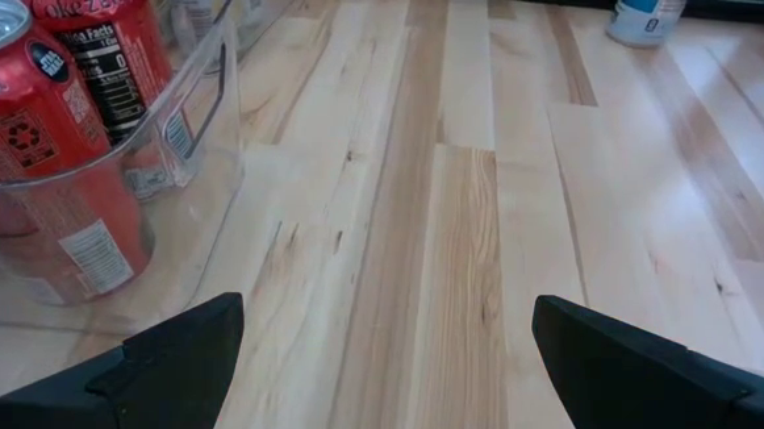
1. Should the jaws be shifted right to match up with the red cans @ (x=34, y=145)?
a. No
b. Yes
a. No
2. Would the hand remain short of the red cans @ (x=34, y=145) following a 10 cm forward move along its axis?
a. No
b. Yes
a. No
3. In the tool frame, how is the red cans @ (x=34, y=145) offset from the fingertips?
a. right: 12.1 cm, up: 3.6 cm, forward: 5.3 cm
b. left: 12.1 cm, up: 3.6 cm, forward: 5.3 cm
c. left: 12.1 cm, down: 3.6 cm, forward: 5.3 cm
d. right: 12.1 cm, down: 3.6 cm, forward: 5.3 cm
b. left: 12.1 cm, up: 3.6 cm, forward: 5.3 cm
